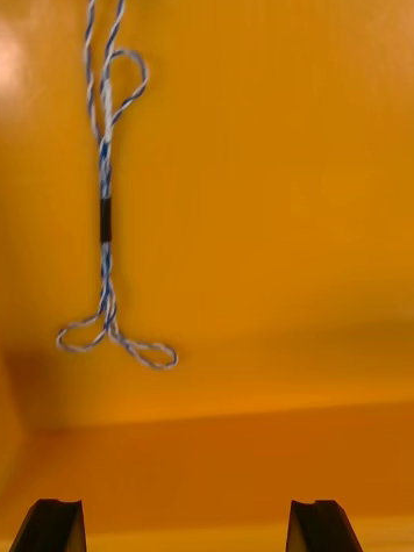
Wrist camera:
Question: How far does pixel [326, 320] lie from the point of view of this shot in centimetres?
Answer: 21.8

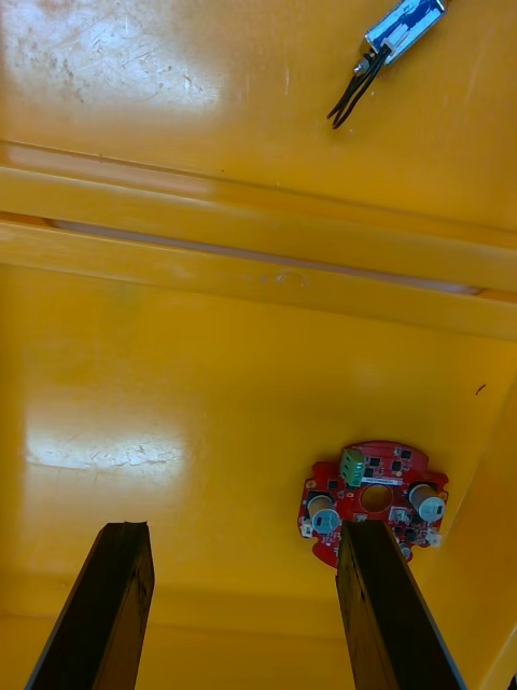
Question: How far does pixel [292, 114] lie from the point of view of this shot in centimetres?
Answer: 18.8

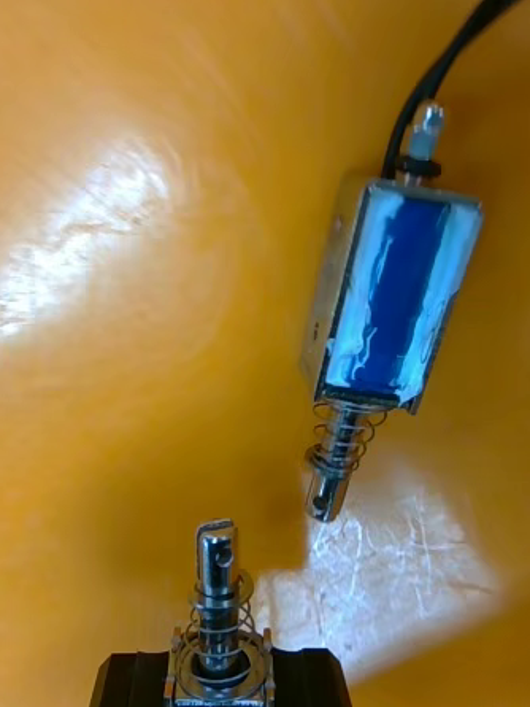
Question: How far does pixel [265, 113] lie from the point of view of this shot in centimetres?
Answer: 9.0

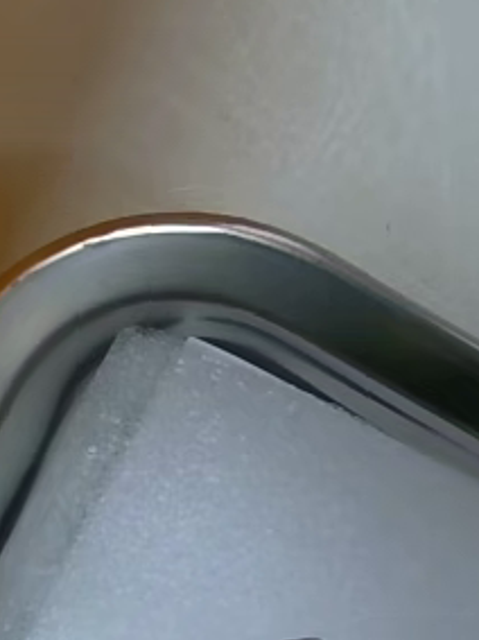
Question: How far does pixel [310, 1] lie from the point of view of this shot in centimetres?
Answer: 14.4

